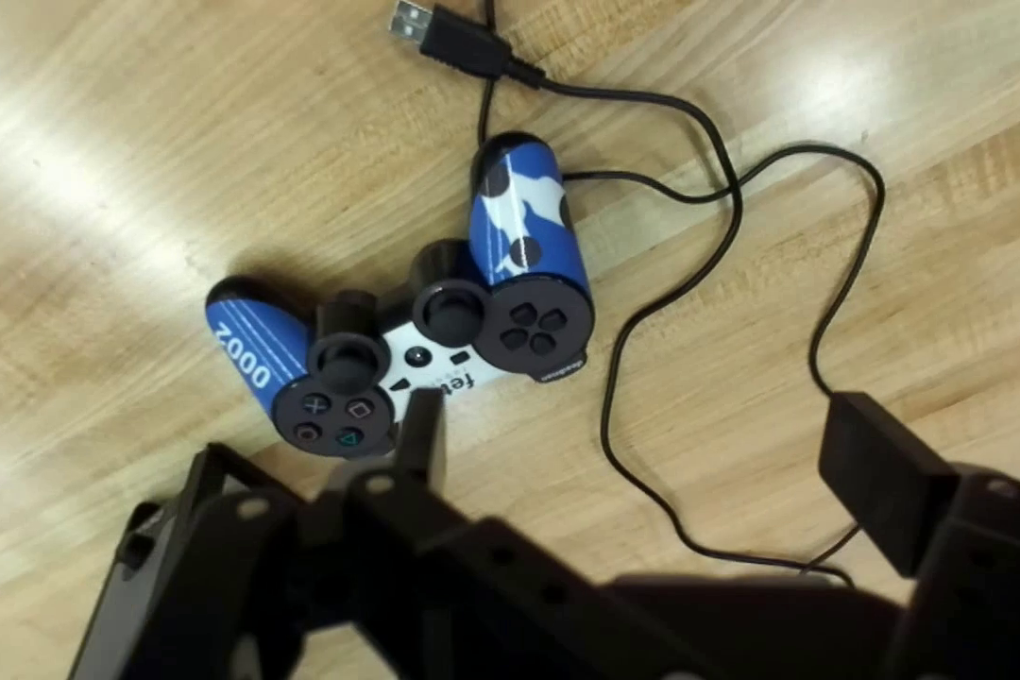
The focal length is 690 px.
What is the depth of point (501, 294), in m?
0.23
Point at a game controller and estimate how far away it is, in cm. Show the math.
Location: (485, 317)
Endpoints: (257, 400), (574, 233)
Span in the image = √((574 − 257)² + (400 − 233)²) = 358 px
Actual span ≈ 13.3 cm
Depth = focal length × actual span ÷ span in the image = 690 × 13.3 ÷ 358 = 25.6 cm
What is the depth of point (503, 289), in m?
0.23
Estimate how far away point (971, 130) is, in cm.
27.6
